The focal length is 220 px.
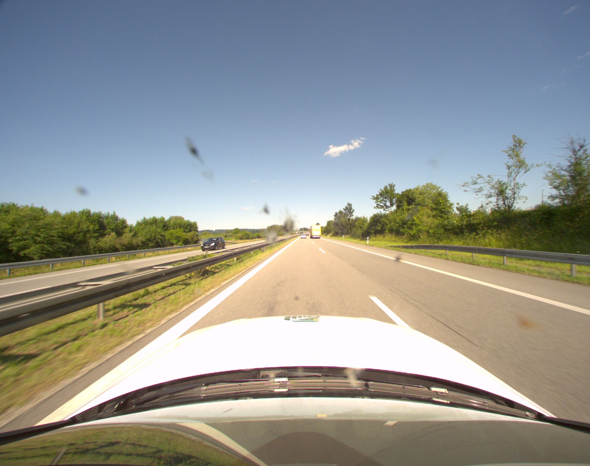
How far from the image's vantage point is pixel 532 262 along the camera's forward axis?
942 centimetres

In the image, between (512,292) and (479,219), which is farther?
(479,219)

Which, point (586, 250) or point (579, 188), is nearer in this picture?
point (586, 250)

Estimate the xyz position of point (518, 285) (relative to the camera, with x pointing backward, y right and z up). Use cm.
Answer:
(-616, 613, -148)

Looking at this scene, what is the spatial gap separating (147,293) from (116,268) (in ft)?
35.0

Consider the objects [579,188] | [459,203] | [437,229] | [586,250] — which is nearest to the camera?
[586,250]

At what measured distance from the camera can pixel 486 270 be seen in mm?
8560

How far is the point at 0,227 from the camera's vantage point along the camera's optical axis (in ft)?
64.2

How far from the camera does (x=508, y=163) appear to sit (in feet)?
46.8

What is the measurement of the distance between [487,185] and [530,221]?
3238mm

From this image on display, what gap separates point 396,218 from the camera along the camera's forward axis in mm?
30813

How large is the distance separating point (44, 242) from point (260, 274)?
26795mm

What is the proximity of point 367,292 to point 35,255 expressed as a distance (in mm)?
29324

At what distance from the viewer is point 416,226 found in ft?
81.2

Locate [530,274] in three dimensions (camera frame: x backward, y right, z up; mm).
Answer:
(-7683, 8052, -1468)

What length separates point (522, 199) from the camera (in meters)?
15.4

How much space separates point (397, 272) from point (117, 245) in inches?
1348

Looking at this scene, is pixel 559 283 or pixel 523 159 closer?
pixel 559 283

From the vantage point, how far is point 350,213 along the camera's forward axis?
59.2m

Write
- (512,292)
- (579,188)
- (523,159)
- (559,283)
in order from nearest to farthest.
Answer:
1. (512,292)
2. (559,283)
3. (579,188)
4. (523,159)

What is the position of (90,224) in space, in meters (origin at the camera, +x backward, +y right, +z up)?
(-26.97, -25.43, 0.83)

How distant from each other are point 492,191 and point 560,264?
8.28 meters

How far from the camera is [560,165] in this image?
11440 millimetres
